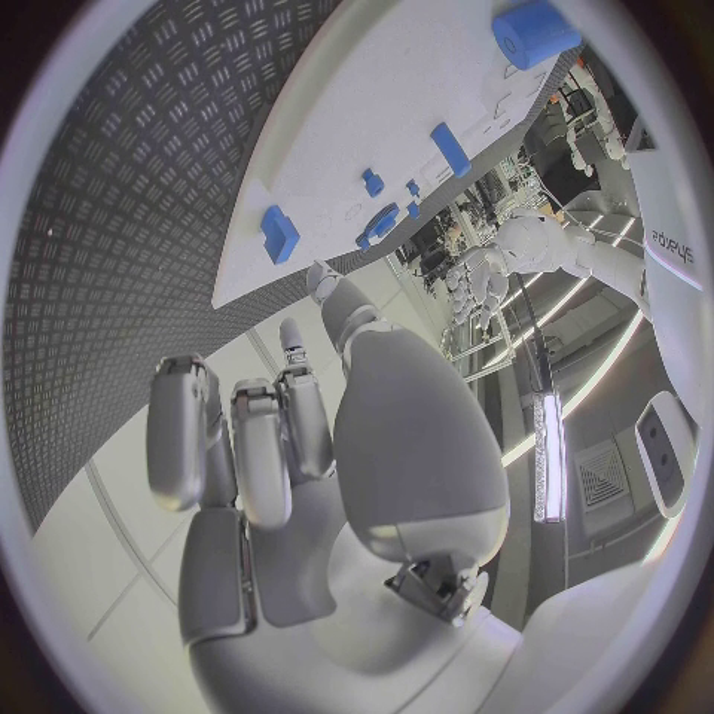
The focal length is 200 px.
What's the camera's distance to the point at 417,211? Use centimetres. 32.7 centimetres
Distance, the point at 261,176 to the point at 201,281? Use centimetres. 9.0 centimetres
Camera-to-point at 201,281 range? Use centimetres. 13.2 centimetres
Which is farther away in this picture, the point at 351,240 or the point at 261,176? The point at 351,240
Is the point at 345,206 farther from the camera than the point at 281,250, or is it the other way around? The point at 345,206
Guess how far the point at 432,247 is from the lens. Use centimetres. 175.6 centimetres
